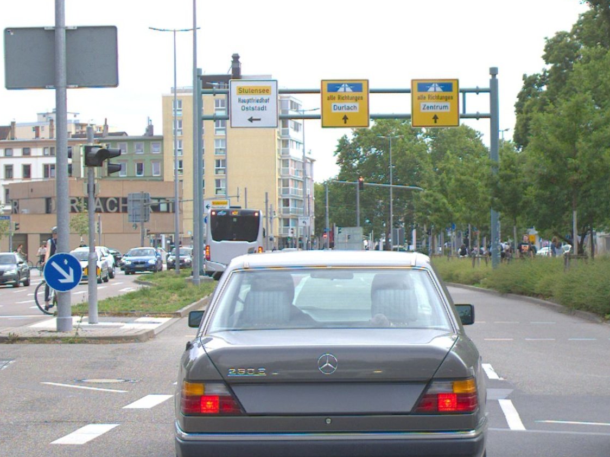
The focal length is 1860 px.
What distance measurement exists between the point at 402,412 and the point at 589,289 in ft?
101

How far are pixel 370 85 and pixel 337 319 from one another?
5806 cm

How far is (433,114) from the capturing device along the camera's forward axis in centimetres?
6700

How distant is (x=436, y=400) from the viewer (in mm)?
8915

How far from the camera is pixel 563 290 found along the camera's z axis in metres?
47.1

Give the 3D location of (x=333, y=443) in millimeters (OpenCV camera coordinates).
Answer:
(136, 1023, 8883)

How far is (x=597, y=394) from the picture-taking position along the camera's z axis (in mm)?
18564

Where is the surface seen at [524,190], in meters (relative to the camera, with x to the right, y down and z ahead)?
(7.03, -1.21, 59.61)

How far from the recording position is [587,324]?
1342 inches

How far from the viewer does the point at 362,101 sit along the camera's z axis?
219 ft

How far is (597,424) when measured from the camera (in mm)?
15281

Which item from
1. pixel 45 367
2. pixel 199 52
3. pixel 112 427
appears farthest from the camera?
pixel 199 52

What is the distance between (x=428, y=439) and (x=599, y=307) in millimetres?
30483

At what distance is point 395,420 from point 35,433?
5.83 meters

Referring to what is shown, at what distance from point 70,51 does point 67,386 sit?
1103 centimetres

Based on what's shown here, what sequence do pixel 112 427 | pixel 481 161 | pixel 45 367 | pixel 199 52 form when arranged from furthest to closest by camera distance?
pixel 481 161 → pixel 199 52 → pixel 45 367 → pixel 112 427

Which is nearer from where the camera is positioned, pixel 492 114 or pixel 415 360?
pixel 415 360

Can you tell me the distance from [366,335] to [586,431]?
4481 mm

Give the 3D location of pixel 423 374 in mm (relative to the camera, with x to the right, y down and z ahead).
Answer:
(564, 693, 8896)

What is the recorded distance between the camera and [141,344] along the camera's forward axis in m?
25.7

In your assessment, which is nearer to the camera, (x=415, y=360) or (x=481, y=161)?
(x=415, y=360)

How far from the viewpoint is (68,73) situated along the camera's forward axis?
28.8m

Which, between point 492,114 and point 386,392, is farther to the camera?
point 492,114
